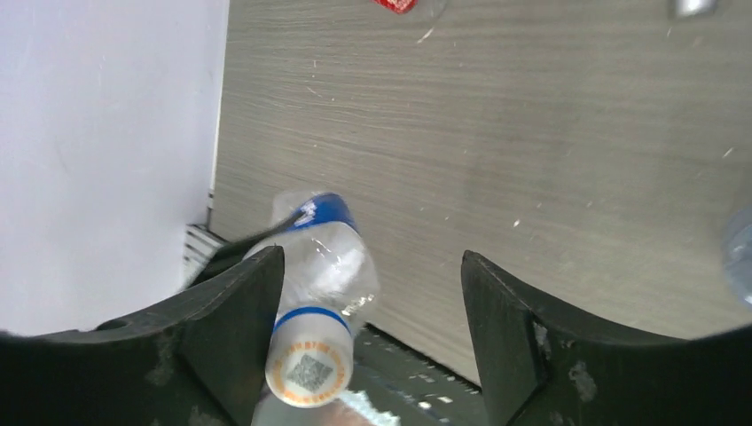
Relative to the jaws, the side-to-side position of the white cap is 20 millimetres left.
